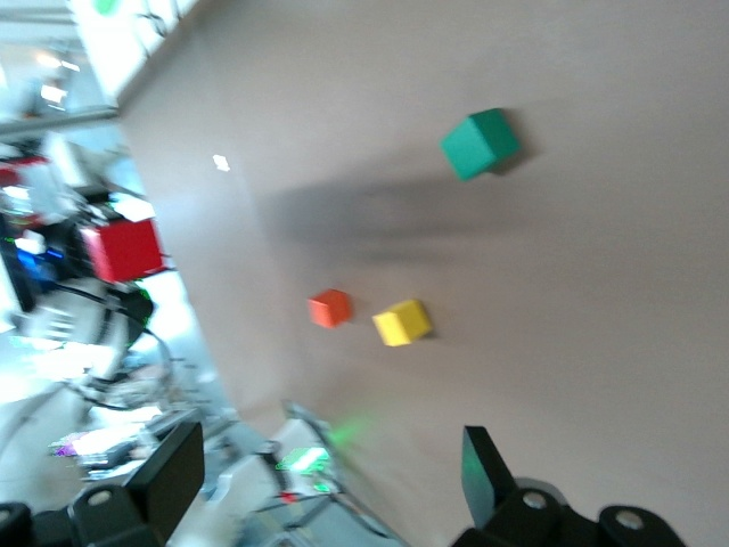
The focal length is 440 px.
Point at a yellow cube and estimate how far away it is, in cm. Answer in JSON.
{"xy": [401, 324], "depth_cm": 63.1}
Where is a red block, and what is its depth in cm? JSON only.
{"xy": [330, 308], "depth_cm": 76.3}
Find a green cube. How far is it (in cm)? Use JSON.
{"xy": [484, 139], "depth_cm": 41.6}
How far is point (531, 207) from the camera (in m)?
0.457
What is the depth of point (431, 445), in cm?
76.5
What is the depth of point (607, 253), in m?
0.417
